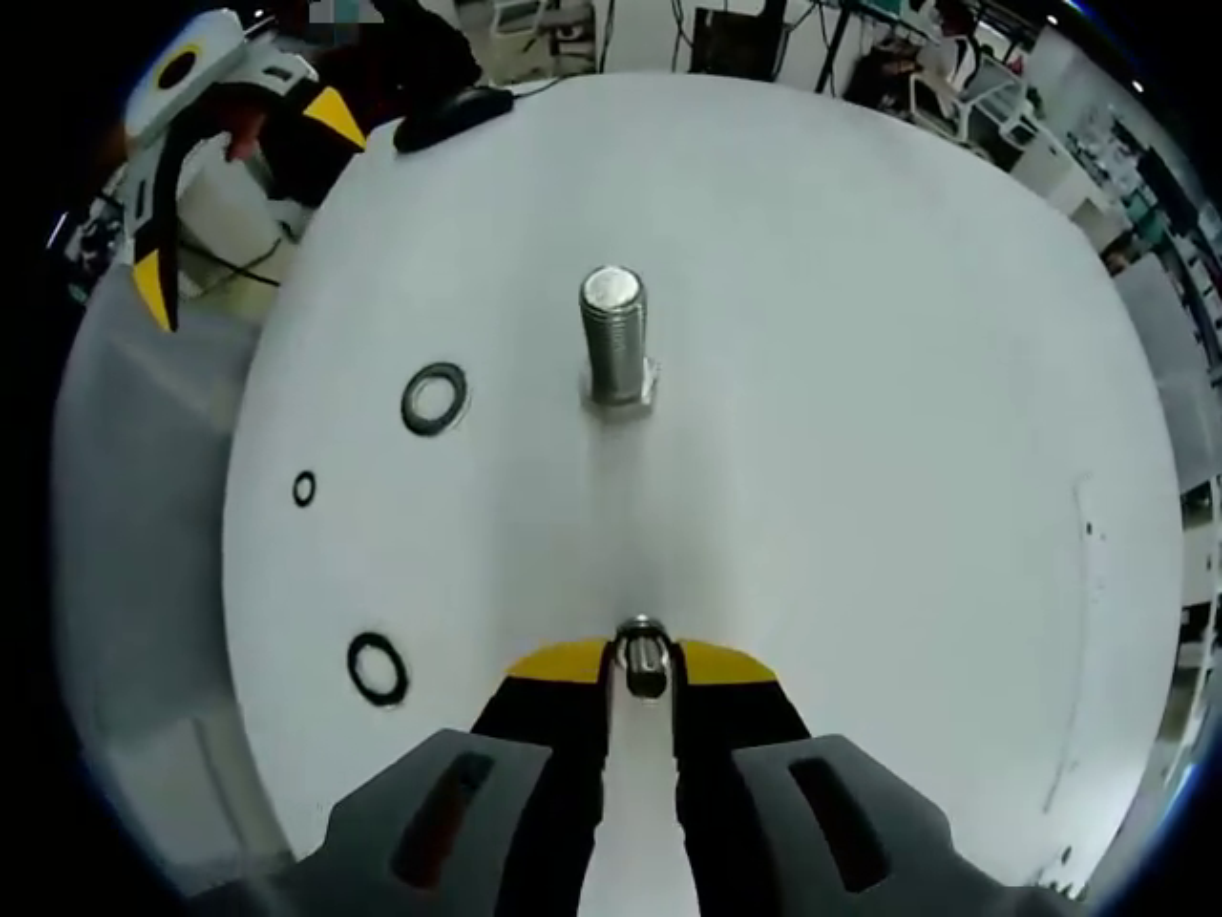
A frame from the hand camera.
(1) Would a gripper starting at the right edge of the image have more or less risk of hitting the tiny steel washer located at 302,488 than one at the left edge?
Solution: Less
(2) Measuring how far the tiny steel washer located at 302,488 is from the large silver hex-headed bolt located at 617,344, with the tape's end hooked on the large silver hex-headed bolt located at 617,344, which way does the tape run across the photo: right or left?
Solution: Left
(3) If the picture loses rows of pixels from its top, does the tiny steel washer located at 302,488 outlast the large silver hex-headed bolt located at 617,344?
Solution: Yes
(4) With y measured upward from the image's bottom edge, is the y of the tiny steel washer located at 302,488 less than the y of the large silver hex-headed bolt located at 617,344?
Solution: Yes
